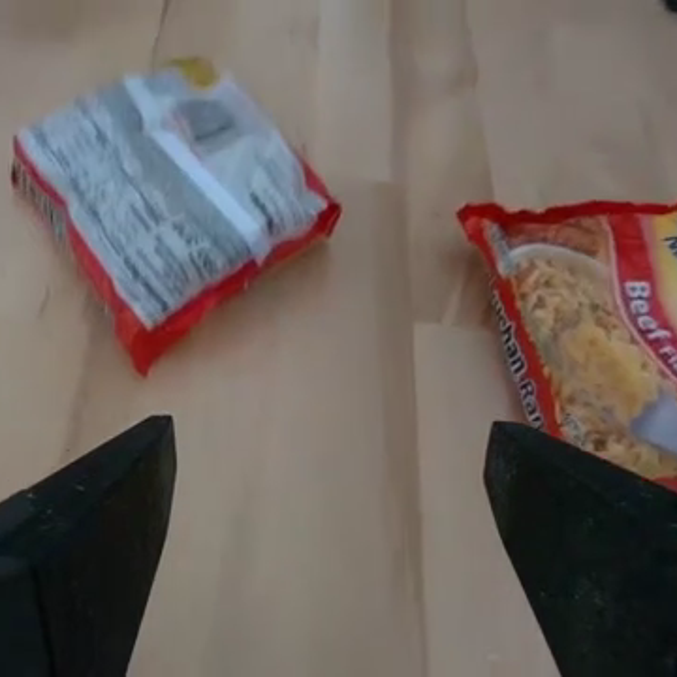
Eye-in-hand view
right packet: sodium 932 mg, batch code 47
Question: tool tip to the silver-red packet at x=172, y=179, distance please
Report lengths in inches.
Answer: Approximately 6.9 inches

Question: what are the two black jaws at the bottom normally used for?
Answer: They're normally used for gripping and picking things up.

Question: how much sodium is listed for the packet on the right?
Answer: It's listed at 932 mg.

Question: If we only count the gripper's forward direction, how far is the orange-red packet at x=657, y=352 from the fingertips in inches?
Answer: Approximately 4.5 inches

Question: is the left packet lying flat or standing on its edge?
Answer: It's lying flat.

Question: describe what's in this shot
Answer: Two ramen packets lie on a light wood surface, one showing its printed back and the other a noodle picture, with two black gripper fingers at the bottom.

